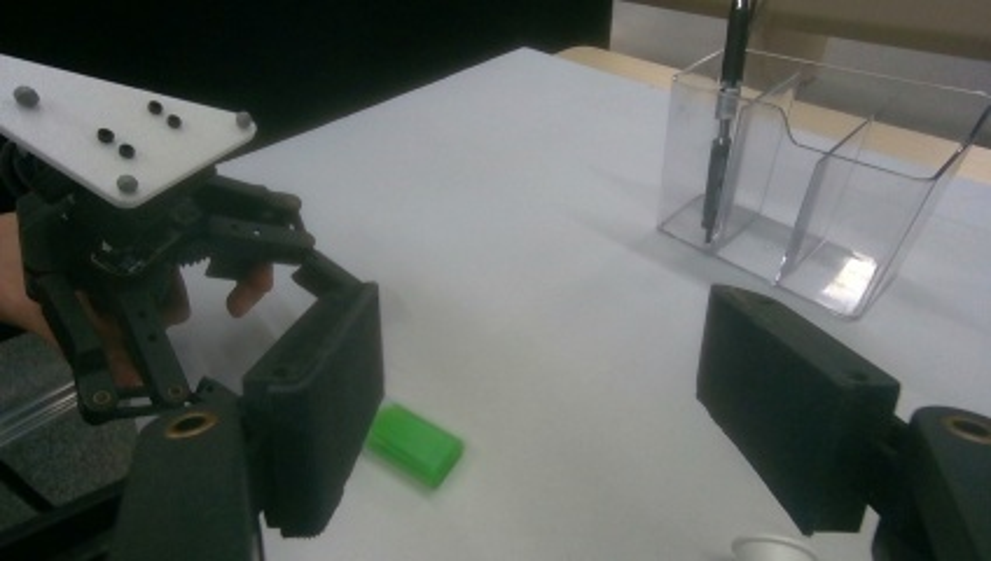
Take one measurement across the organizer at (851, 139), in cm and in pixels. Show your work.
Real span ≈ 12.0 cm
Edge pixels: (797, 293), (839, 68)
Apparent span = √((839 − 797)² + (293 − 68)²) = 229 px
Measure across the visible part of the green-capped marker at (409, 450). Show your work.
Real span ≈ 2.2 cm
Edge pixels: (400, 466), (426, 422)
Apparent span = √((426 − 400)² + (466 − 422)²) = 51 px
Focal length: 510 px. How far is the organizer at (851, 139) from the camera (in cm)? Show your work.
Depth = focal length × real span / apparent span = 510 × 12.0 / 229 = 26.7 cm
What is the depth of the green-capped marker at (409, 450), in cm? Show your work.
Depth = focal length × real span / apparent span = 510 × 2.2 / 51 = 22.0 cm
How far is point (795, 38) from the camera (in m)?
1.704
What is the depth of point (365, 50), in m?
1.015
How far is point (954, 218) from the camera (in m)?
0.317
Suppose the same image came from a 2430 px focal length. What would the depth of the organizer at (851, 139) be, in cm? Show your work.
Depth = focal length × real span / apparent span = 2430 × 12.0 / 229 = 127.3 cm
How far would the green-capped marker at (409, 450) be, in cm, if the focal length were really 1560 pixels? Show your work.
Depth = focal length × real span / apparent span = 1560 × 2.2 / 51 = 67.3 cm
